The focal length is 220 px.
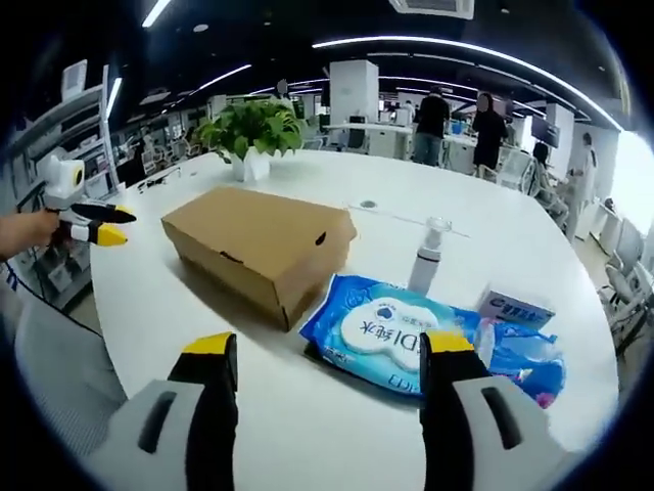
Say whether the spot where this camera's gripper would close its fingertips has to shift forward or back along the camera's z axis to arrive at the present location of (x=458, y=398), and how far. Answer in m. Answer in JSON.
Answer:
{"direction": "back", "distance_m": 0.079}

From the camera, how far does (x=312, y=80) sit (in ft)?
15.614

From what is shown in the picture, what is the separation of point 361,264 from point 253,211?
0.182 metres

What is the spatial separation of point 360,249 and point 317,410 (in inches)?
10.57

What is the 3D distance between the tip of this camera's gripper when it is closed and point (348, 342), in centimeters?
7.8

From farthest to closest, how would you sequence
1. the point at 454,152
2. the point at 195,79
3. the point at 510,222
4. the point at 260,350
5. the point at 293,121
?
the point at 195,79, the point at 454,152, the point at 293,121, the point at 510,222, the point at 260,350

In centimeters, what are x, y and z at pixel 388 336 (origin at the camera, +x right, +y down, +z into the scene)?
(6.0, 9.2, 19.1)

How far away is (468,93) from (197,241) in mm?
6709

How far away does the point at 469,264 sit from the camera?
1.052ft

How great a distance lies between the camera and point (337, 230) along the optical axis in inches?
10.42

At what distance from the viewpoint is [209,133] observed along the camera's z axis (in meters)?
0.580

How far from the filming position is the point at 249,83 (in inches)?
186.00

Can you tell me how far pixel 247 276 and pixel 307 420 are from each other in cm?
15.7

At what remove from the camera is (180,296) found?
27.5 centimetres

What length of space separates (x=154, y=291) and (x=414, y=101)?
22.328 feet

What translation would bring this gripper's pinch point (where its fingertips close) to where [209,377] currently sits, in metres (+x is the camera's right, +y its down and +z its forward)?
(-0.057, -0.002, -0.065)

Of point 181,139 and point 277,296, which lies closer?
point 277,296

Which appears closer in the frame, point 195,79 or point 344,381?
point 344,381

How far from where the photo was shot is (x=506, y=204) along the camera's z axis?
0.559 m

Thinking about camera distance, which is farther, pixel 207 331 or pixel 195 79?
pixel 195 79

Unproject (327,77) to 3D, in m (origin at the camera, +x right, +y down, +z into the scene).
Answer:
(0.002, -4.479, 4.616)

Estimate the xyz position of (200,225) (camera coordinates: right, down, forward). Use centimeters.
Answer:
(-18.2, -2.3, 27.1)

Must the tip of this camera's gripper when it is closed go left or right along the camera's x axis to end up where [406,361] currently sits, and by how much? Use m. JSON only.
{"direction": "right", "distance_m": 0.061}

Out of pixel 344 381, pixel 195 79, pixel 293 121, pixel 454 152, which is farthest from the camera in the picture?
pixel 195 79

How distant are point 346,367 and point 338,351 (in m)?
0.019

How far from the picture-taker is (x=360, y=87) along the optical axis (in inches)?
167.79

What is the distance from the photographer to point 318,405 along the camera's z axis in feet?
0.533
